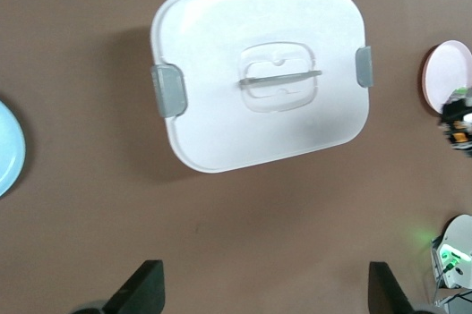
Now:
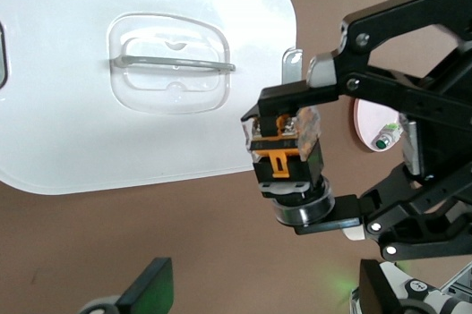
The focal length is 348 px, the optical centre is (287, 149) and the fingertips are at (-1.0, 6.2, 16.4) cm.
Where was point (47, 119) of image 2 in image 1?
[210, 126]
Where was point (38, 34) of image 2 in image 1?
[200, 74]
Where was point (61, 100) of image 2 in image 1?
[216, 113]
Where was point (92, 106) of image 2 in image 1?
[233, 114]
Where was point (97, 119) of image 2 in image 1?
[236, 121]
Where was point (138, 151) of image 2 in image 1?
[262, 139]
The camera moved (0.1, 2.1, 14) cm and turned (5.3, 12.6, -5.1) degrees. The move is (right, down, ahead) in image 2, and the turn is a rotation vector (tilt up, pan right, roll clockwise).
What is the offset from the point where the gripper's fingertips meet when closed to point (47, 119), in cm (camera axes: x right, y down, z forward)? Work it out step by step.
In image 1: (210, 126)
Lens distortion: small
With the camera's turn undone = (210, 126) rotated by (-5.3, -12.6, 5.1) degrees = (126, 147)
Disparity in x = 126 − 47 = 79 px
Pixels from centre = 126 − 287 = -161 px
Depth = (focal length × move right − pixels from centre × move ahead) / disparity = (348 × 0.1 − (-161) × 14) / 79 = (34.8 − (-2254)) / 79 = 2288.8 / 79 = 29.0 cm
Right of the camera ≈ -20.3 cm
Down from the camera ≈ -2.5 cm
From the fingertips = (right, down, depth) − fingertips = (-20.3, -2.5, 29.0) − (-1.0, 6.2, 16.4) = (-19.3, -8.7, 12.6) cm
Between the fingers? no
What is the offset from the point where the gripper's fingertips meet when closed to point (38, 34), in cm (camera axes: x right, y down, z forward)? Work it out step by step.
In image 1: (200, 74)
Lens distortion: small
With the camera's turn undone = (200, 74) rotated by (-5.3, -12.6, 5.1) degrees = (121, 91)
Disparity in x = 121 − 38 = 83 px
Pixels from centre = 121 − 287 = -166 px
Depth = (focal length × move right − pixels from centre × move ahead) / disparity = (348 × 0.1 − (-166) × 14) / 83 = (34.8 − (-2324)) / 83 = 2358.8 / 83 = 28.4 cm
Right of the camera ≈ -20.6 cm
Down from the camera ≈ -9.5 cm
From the fingertips = (right, down, depth) − fingertips = (-20.6, -9.5, 28.4) − (-1.0, 6.2, 16.4) = (-19.6, -15.7, 12.0) cm
Between the fingers? no
